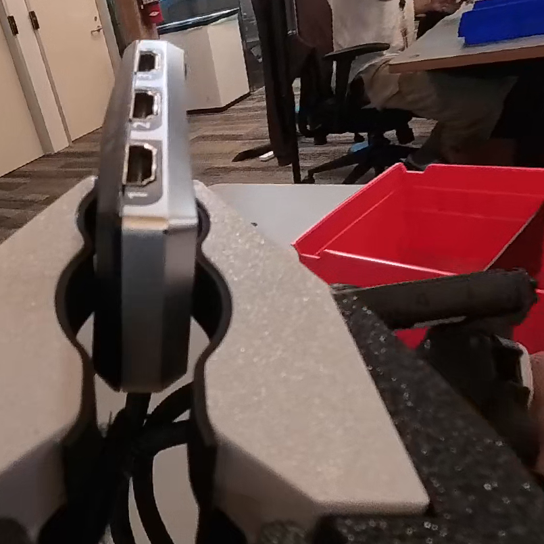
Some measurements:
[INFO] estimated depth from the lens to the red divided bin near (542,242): 605mm
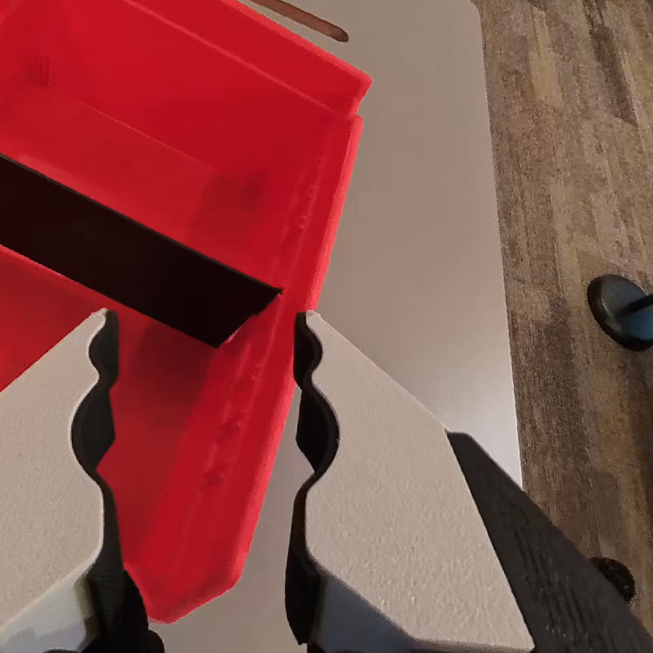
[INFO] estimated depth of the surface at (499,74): 2232mm
